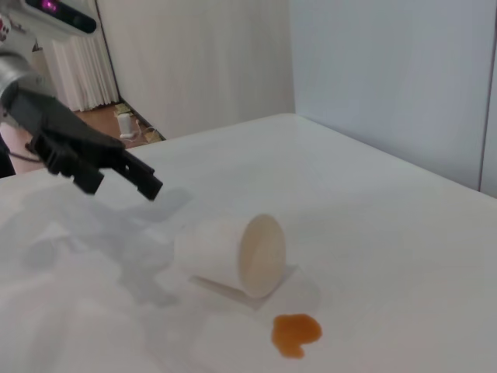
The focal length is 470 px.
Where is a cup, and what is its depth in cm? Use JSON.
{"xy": [237, 252], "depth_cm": 39.5}
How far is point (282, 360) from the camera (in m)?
0.347
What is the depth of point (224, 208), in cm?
57.1
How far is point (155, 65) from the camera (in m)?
2.114
